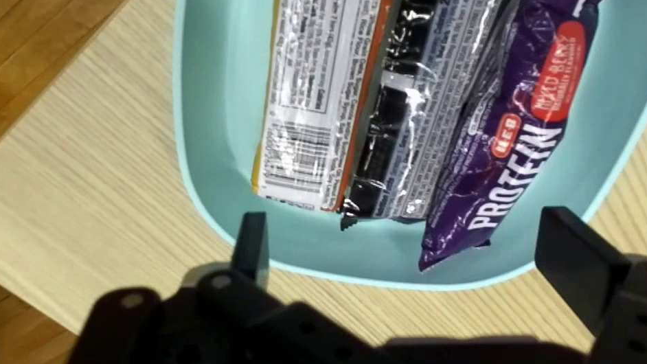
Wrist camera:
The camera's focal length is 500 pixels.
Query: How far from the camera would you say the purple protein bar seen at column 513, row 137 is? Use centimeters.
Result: 20.3 centimeters
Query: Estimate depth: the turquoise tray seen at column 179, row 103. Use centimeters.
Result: 20.1 centimeters
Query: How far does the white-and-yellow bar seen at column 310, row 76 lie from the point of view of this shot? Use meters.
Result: 0.199 meters
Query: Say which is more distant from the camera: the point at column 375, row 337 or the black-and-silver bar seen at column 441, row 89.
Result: the point at column 375, row 337
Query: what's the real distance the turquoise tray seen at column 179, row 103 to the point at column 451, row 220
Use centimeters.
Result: 12.9 centimeters
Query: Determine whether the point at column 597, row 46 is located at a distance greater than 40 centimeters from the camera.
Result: no
